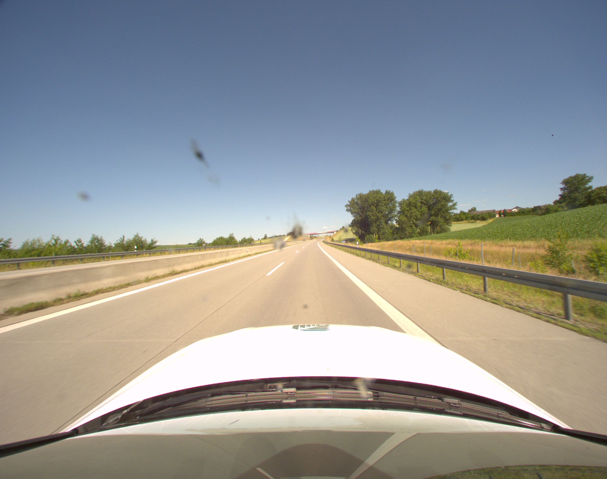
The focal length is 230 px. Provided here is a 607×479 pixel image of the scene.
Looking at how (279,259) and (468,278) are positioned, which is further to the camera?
(279,259)

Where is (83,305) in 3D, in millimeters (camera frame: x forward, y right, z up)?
(5578, -5522, -1637)

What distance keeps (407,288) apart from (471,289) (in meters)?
1.68

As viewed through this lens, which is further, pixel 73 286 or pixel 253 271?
pixel 253 271

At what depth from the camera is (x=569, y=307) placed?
4.30 metres

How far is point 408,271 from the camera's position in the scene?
1046cm

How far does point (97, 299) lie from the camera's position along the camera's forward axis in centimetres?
619

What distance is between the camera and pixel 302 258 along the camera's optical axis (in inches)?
766

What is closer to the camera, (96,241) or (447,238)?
(96,241)

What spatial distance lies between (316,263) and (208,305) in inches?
383

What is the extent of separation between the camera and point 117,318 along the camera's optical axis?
14.9 feet

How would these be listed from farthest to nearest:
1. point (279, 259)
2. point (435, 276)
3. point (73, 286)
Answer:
point (279, 259) → point (435, 276) → point (73, 286)

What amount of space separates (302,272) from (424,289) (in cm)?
544

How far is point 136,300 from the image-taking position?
20.0 ft

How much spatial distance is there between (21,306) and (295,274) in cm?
774

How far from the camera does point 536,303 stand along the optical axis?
526cm

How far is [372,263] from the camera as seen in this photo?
573 inches

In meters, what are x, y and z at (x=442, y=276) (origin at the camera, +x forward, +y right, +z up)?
(8.59, 5.09, -1.44)

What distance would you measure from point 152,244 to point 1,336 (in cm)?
3626

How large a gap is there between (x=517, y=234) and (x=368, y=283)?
43.8m

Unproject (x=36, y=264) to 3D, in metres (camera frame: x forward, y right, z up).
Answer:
(17.53, -20.96, -2.03)

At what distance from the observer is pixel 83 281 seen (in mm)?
6707

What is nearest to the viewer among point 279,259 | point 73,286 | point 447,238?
point 73,286
